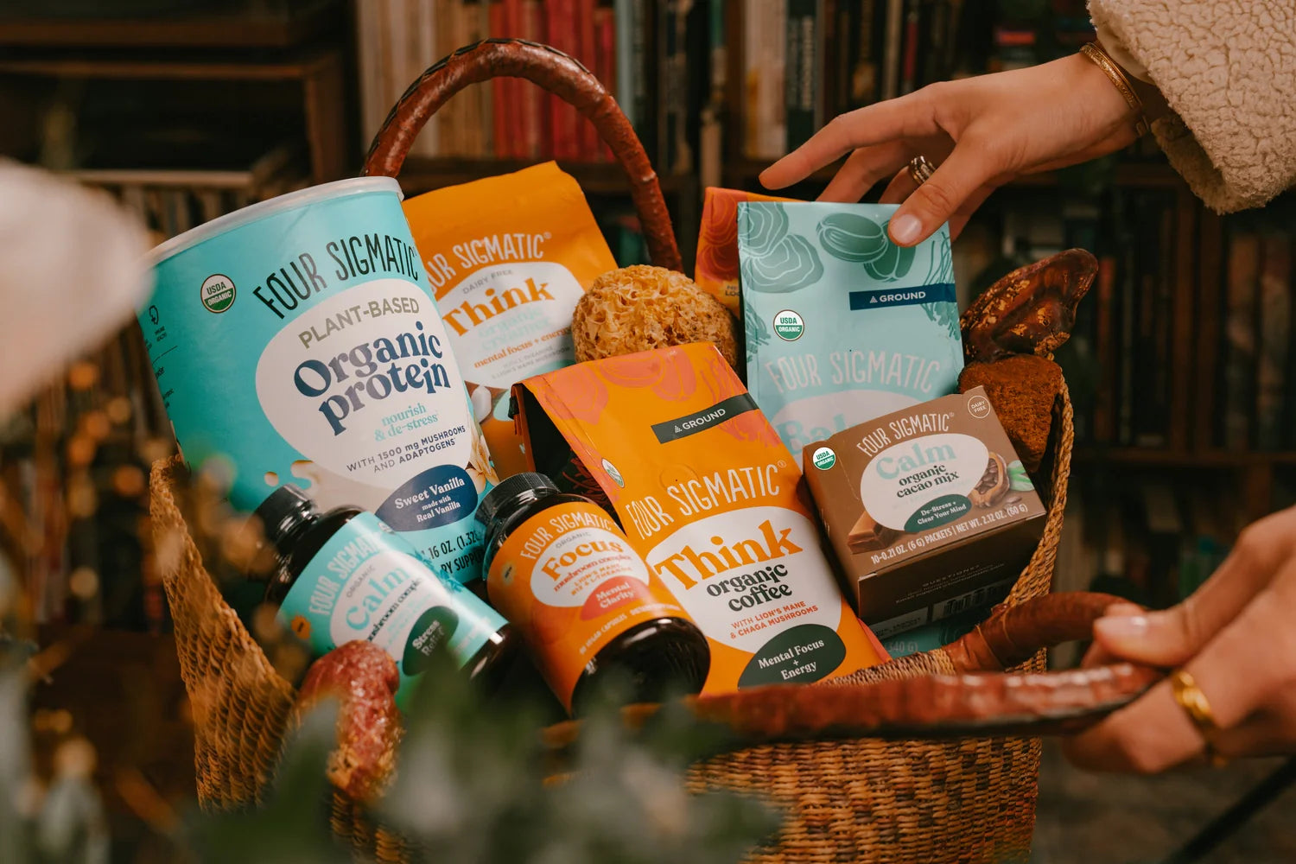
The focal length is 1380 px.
- What length does the teal packaging at pixel (321, 365) have, in mm? Number only.
= 200
- Compute the real length of the white plastic lid. In mm, please. Number only.
= 115
- Is the teal packaging at pixel (321, 365)'s width under 200 mm? Yes or no?
= yes
- Determine the physical width of the teal ground coffee bag at pixel (841, 318). In mm, please. Number only.
= 133
- Can you tell me which is farther away, the teal packaging at pixel (321, 365) or the teal ground coffee bag at pixel (841, 318)?
= teal ground coffee bag
